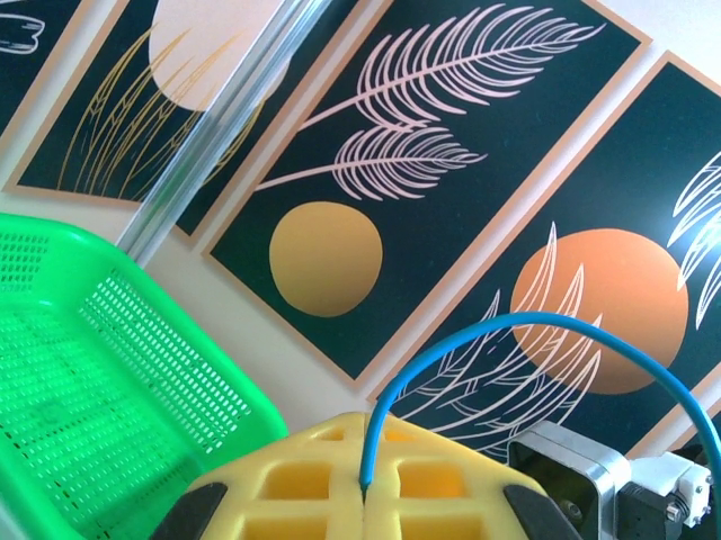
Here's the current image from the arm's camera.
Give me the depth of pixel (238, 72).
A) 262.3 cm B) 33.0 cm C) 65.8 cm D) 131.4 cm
C) 65.8 cm
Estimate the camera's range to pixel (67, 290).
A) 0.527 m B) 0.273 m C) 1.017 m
A) 0.527 m
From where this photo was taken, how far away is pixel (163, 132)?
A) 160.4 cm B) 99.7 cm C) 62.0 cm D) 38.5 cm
C) 62.0 cm
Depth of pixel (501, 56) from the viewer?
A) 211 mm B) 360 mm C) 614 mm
C) 614 mm
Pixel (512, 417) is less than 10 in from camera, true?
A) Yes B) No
B) No
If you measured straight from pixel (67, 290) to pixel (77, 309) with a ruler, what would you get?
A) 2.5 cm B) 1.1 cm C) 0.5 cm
A) 2.5 cm
